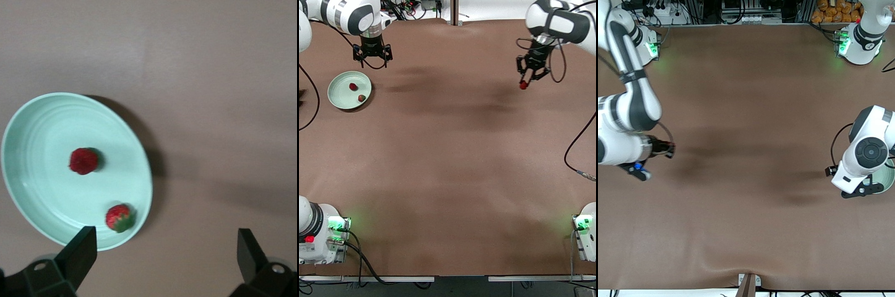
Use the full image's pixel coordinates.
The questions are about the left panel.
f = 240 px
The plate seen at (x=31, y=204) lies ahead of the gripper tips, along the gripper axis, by 15 cm.
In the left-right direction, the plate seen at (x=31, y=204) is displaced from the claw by 19 cm to the left.
